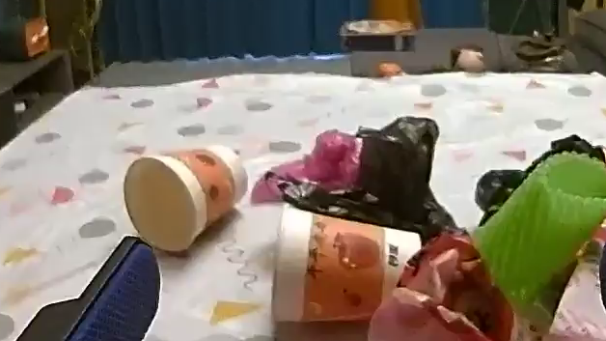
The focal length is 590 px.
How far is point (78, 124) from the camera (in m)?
0.648
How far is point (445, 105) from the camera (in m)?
0.706
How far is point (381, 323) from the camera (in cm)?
26.7
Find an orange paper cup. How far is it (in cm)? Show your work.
Pixel: (336, 269)
Edge pixels: (331, 321), (352, 221)
Size in pixels = sqrt((352 - 331)^2 + (321 - 221)^2) = 102 px
Actual size ≈ 5.8 cm
Distance = focal length * actual size / size in pixels = 590 * 5.8 / 102 = 33.5 cm
